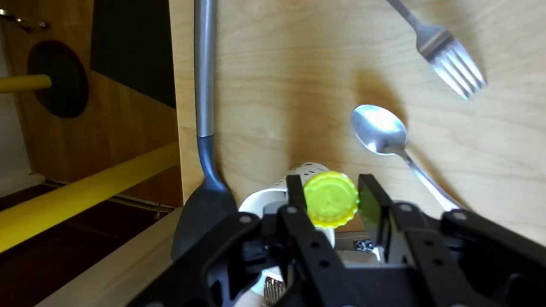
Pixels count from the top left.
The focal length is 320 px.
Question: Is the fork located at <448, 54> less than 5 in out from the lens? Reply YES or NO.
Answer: NO

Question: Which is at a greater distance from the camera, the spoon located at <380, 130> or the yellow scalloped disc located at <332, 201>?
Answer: the spoon

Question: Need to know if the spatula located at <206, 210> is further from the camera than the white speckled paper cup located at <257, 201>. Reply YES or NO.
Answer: YES

